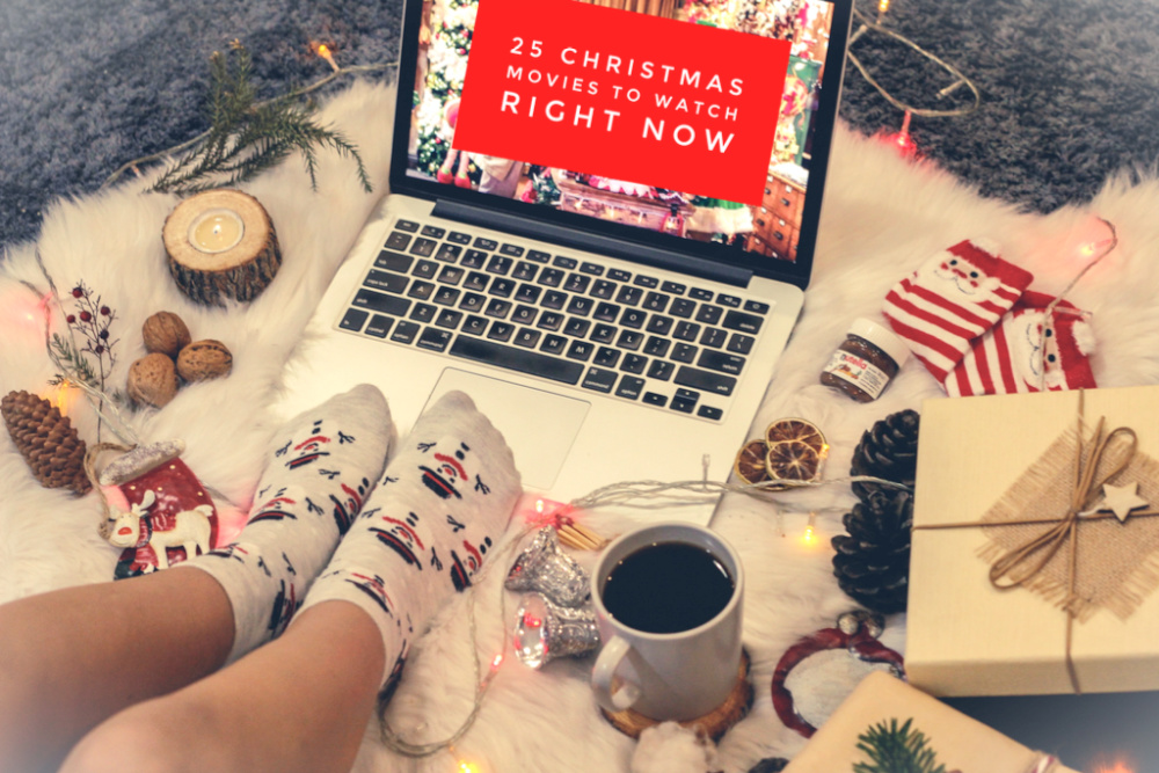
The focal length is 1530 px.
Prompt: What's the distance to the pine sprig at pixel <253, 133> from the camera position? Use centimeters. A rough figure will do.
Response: 111 cm

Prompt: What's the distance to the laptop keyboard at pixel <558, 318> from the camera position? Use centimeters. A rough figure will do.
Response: 104 cm

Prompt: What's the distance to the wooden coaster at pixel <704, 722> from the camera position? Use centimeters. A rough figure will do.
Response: 88 cm

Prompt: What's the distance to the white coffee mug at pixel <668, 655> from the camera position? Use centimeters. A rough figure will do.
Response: 81 cm

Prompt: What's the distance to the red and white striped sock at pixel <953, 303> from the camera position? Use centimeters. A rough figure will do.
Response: 100 cm

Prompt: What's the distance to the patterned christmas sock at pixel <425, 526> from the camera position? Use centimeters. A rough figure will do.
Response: 97 cm

